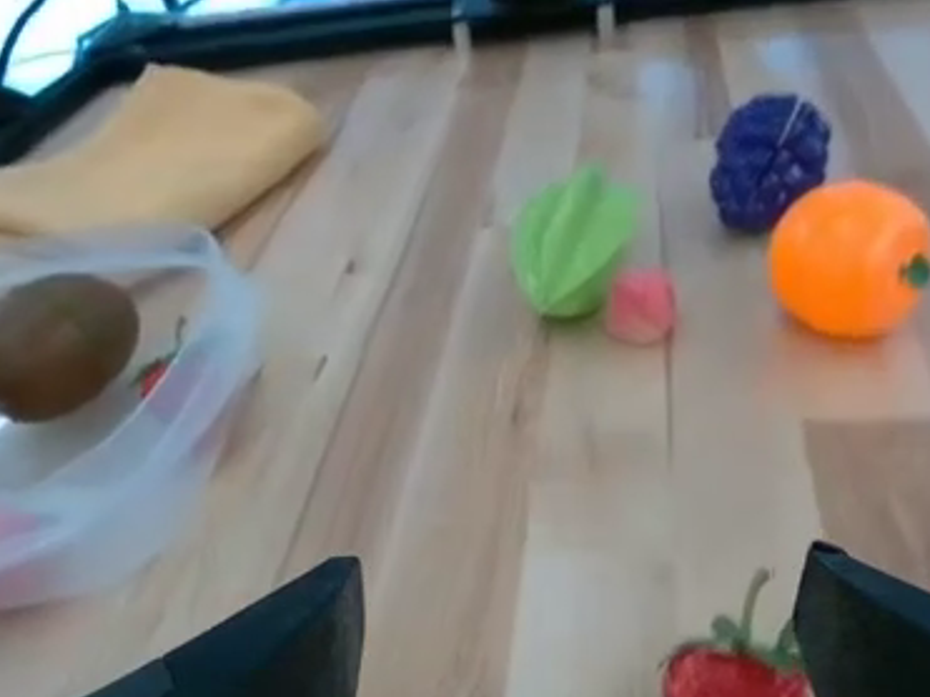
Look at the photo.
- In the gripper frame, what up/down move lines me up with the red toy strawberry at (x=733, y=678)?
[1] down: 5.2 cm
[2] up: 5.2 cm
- 1
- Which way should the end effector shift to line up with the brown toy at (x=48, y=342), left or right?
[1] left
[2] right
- 1
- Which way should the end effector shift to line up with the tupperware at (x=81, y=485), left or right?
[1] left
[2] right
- 1
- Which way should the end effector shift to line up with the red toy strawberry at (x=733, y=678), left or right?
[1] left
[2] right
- 2
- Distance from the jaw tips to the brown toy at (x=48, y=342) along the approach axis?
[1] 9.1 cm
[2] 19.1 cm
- 2
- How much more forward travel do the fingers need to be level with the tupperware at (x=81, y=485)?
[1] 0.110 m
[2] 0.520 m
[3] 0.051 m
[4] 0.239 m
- 1
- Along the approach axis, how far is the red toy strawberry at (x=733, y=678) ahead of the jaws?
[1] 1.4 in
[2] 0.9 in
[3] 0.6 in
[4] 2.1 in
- 4
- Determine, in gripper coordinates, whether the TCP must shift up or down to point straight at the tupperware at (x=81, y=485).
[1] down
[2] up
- 1
